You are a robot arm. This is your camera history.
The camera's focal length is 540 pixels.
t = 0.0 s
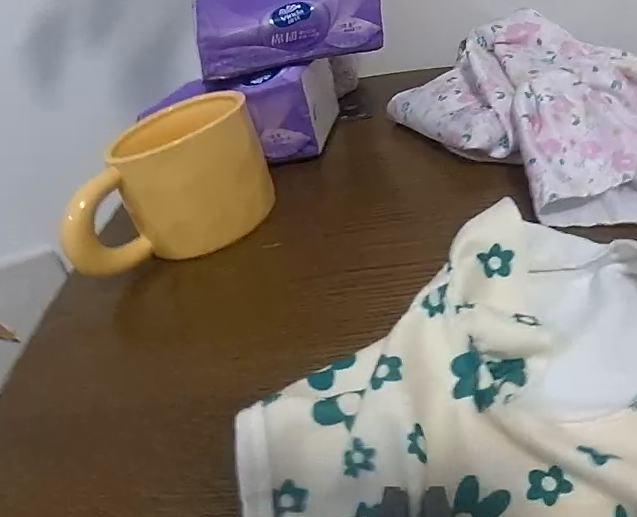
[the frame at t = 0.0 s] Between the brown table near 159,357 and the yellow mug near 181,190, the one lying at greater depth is the yellow mug.
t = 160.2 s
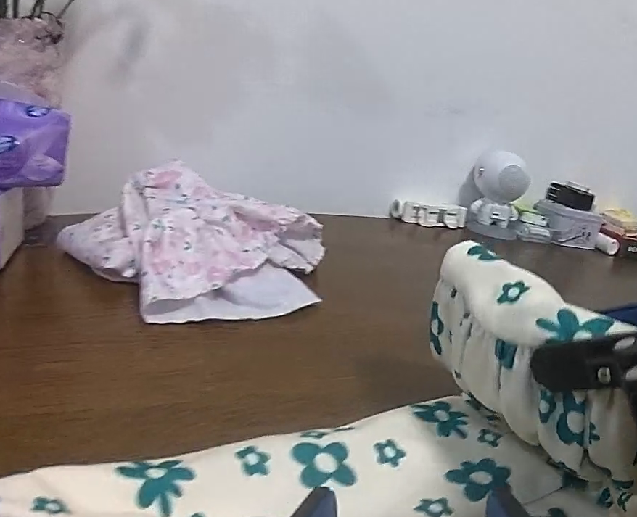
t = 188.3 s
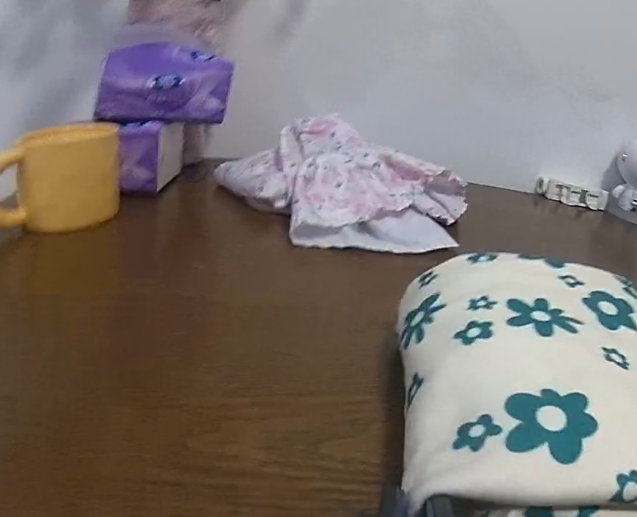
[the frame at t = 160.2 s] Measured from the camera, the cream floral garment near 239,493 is 19.9 centimetres away.
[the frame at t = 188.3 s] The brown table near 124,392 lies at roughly 23.2 centimetres from the camera.
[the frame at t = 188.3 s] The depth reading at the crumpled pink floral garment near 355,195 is 46.2 centimetres.
